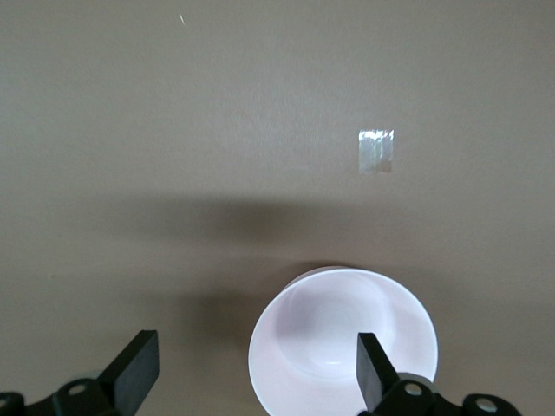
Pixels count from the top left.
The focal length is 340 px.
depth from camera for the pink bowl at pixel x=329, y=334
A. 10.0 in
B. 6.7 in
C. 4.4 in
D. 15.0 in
A
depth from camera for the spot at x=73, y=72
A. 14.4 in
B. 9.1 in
B
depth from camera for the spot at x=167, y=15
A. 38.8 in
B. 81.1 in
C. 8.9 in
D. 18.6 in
C
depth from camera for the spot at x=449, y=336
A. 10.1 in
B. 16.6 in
A
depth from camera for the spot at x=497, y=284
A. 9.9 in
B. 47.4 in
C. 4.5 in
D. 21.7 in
A
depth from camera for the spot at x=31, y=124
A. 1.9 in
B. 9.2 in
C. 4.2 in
B
